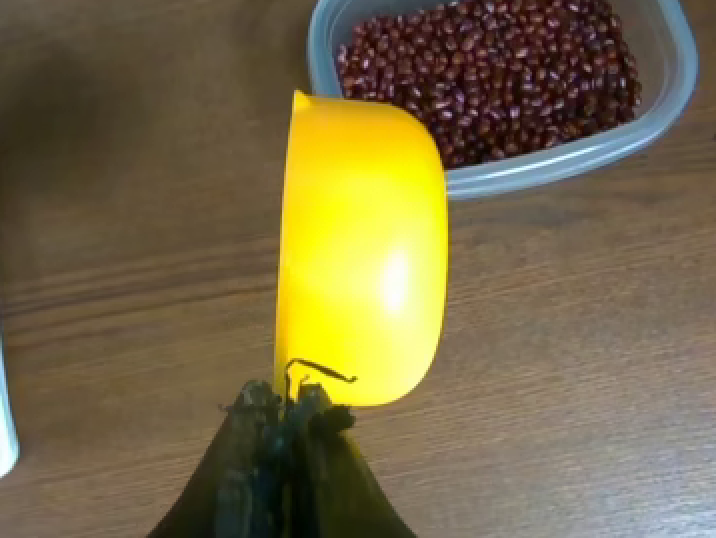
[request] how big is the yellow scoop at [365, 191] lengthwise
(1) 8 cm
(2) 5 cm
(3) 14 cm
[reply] 2
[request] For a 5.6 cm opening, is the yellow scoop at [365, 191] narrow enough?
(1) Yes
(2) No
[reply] 1
